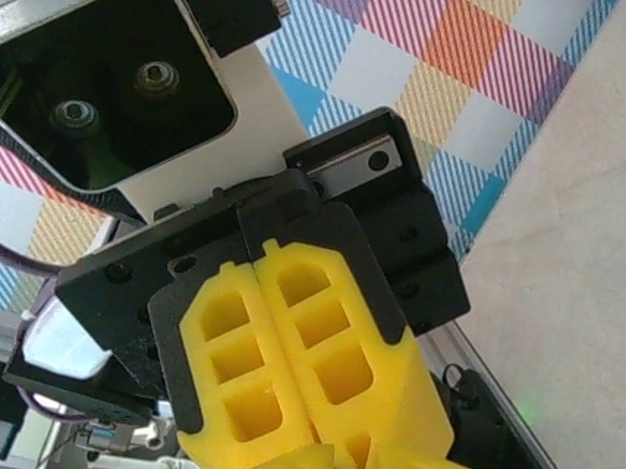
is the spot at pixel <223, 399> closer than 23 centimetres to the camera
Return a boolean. true
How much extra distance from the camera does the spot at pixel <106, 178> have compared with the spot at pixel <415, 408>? I'd say 3.5 centimetres.
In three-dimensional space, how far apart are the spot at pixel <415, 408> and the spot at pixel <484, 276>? 63.0 centimetres
